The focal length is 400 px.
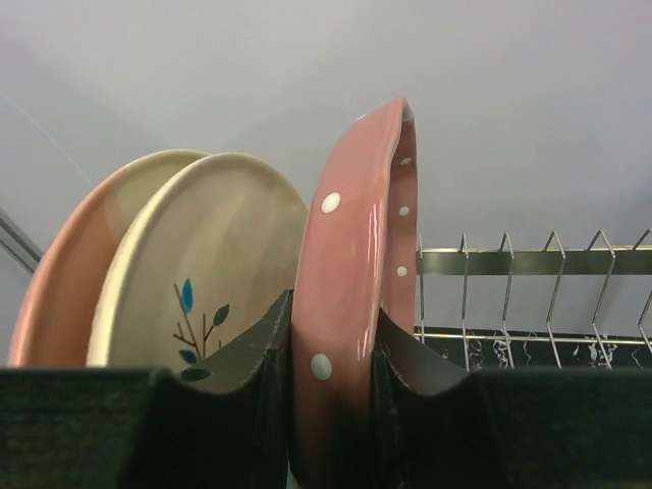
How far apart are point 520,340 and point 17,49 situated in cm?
75.3

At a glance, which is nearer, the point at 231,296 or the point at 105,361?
the point at 105,361

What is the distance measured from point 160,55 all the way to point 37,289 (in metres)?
0.357

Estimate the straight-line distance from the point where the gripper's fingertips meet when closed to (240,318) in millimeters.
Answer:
57

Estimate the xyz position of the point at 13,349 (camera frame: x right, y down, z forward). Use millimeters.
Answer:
(-93, 30, 116)

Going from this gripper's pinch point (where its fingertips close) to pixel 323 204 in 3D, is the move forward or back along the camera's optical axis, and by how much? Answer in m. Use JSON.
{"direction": "back", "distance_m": 0.031}

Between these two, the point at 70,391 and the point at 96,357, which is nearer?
the point at 70,391

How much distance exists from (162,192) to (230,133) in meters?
0.337

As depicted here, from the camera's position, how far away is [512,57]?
1.141 feet

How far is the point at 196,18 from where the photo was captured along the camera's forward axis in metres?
0.367

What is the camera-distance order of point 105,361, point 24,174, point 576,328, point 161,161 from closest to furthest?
point 105,361 → point 161,161 → point 24,174 → point 576,328

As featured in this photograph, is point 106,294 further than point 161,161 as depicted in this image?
No

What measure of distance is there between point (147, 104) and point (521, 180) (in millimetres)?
425

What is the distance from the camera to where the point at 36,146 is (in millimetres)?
516

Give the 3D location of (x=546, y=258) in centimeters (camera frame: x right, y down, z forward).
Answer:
(15.6, 0.7, 28.5)

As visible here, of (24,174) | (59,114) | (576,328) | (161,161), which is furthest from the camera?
(576,328)

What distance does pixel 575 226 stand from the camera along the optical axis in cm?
47.0

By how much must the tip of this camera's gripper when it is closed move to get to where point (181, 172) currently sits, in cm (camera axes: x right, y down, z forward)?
(-5.5, -4.9, 0.4)

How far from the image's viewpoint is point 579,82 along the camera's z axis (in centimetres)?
35.4

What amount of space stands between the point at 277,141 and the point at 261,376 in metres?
0.407

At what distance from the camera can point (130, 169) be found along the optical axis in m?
0.160

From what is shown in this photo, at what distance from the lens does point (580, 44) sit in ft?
1.090

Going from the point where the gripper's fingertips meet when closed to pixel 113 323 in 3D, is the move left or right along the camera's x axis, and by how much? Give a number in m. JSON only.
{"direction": "left", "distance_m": 0.062}

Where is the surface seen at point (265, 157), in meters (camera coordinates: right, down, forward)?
(-0.077, -0.108, 0.472)

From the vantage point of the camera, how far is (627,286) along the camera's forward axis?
53.1 cm

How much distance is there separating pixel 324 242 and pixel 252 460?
5.9 centimetres

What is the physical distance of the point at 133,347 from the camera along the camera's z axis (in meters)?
0.124
